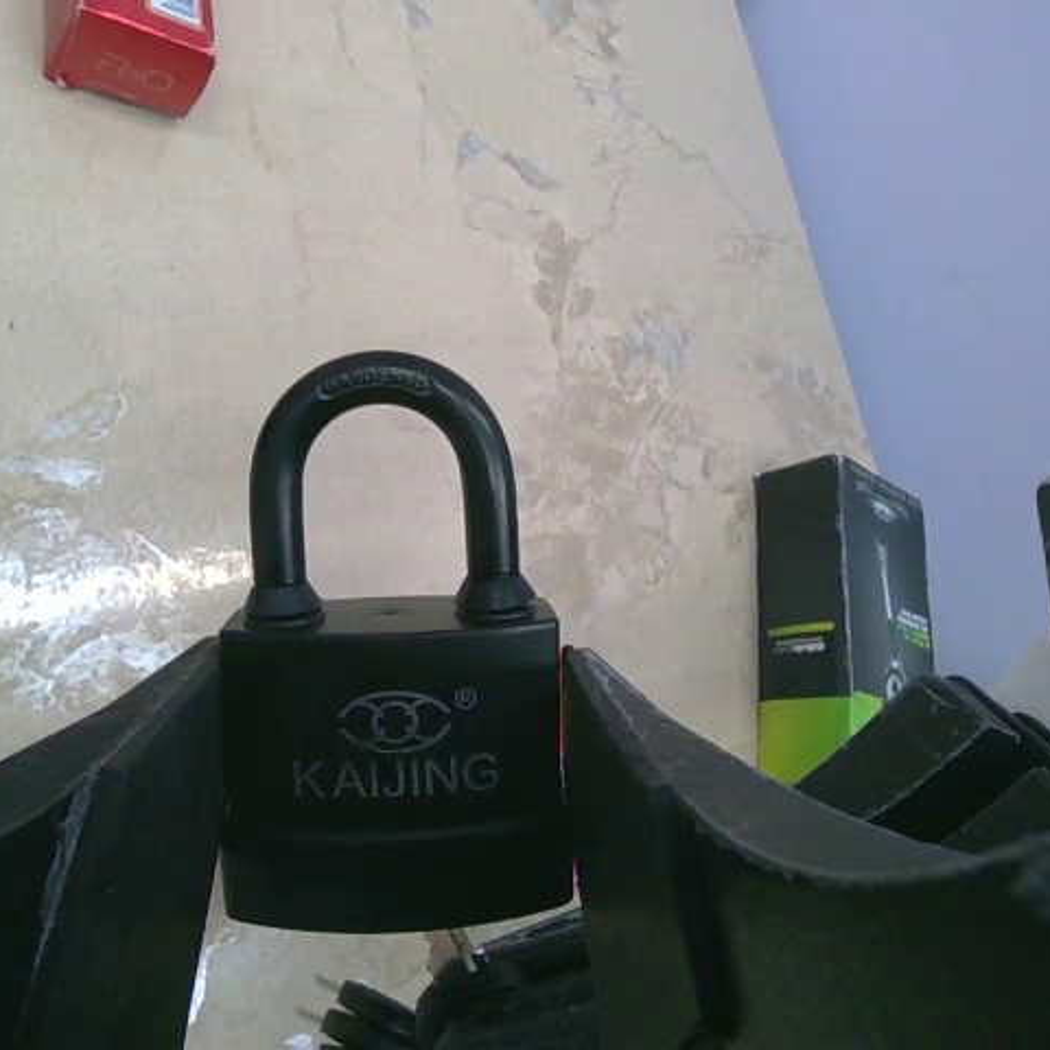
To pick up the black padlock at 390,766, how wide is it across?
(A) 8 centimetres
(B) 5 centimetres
(B)
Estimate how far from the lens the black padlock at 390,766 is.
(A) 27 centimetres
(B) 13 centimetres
(B)
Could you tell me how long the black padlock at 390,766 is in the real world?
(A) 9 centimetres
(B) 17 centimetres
(A)
